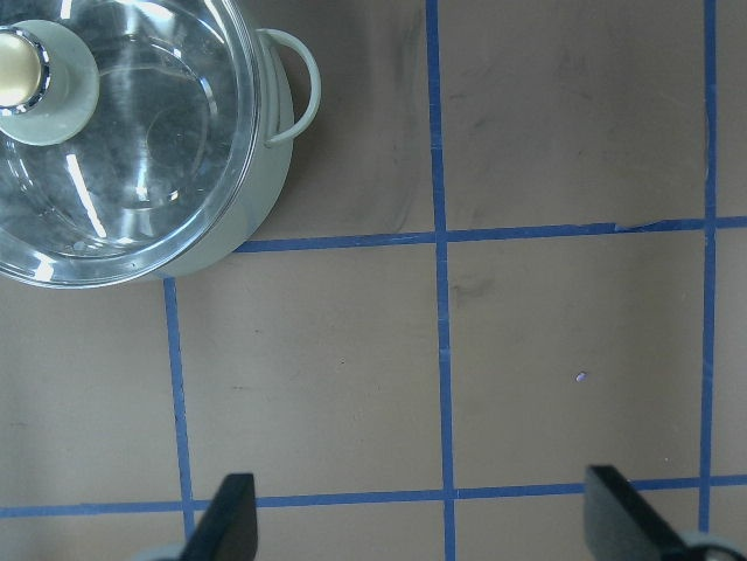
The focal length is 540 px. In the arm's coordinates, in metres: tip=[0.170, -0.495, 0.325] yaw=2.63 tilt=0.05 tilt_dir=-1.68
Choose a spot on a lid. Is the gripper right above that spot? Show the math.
Lid: at (130, 140)
Spot straight below the gripper: (397, 326)
Error right in the picture ≈ -0.177 m
Error up in the picture ≈ 0.143 m
Picture right, in the arm's axes = (cos(yaw), sin(yaw)) = (cos(2.63), sin(2.63)) = (-0.872, 0.490)
Picture up, in the arm's axes = (-sin(yaw), cos(yaw)) = (-0.490, -0.872)
Move = error right · picture right + error up · picture up = -0.177 · (-0.872, 0.490) + 0.143 · (-0.490, -0.872) = (0.084, -0.211) m
New position = tip + move = (0.170, -0.495) + (0.084, -0.211) = (0.254, -0.706) m
Distance to move = √(0.084² + (-0.211)²) = 0.227 m
Lined up (within 0.02 m)? 0.227 ≥ 0.02, so no
